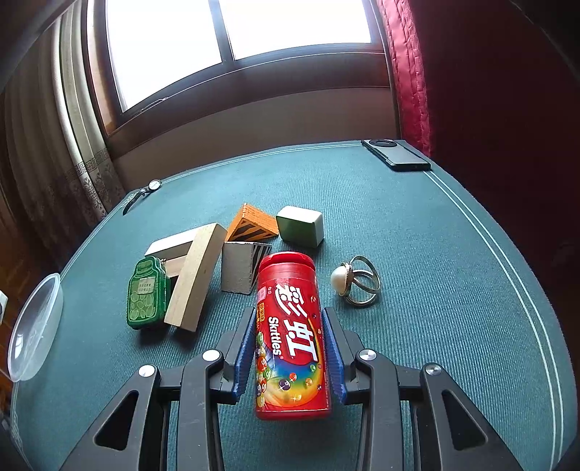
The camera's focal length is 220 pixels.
Judging by eye, pixel (464, 351) is 4.2in from the camera.
The estimated depth of pixel (283, 359) from the camera is 3.6in.
The image puts pixel (227, 220) at a depth of 10.6in.
